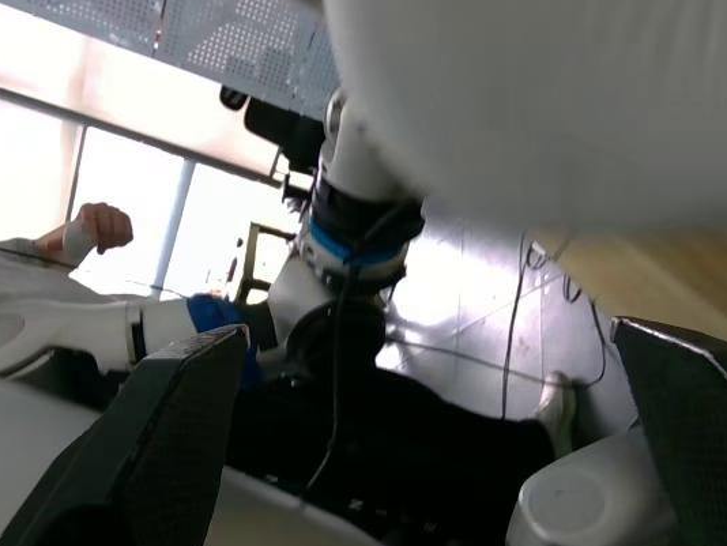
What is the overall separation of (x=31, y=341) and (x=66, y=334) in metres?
0.017

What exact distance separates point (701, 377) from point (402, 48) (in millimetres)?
96

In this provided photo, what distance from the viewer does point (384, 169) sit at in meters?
0.271

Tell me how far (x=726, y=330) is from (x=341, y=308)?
0.233 meters

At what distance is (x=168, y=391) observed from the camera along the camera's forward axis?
7.4 centimetres

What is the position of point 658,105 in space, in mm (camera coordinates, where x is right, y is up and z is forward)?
(51, 29, 89)

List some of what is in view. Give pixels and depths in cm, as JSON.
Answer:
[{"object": "white heater", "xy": [564, 79], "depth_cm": 9.8}]

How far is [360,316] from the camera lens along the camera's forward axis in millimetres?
341

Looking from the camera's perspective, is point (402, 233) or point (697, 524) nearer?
point (697, 524)

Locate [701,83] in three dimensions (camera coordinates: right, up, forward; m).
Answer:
(0.056, 0.031, 0.085)

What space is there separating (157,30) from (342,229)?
1474mm

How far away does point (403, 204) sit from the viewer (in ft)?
0.952

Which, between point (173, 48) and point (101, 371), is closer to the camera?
point (101, 371)

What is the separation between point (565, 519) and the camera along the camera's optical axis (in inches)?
14.82

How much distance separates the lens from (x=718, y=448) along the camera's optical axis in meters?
0.069

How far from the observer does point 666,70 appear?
0.281 feet

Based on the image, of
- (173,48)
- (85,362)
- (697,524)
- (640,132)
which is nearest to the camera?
(697,524)

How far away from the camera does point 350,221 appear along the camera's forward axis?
0.296m
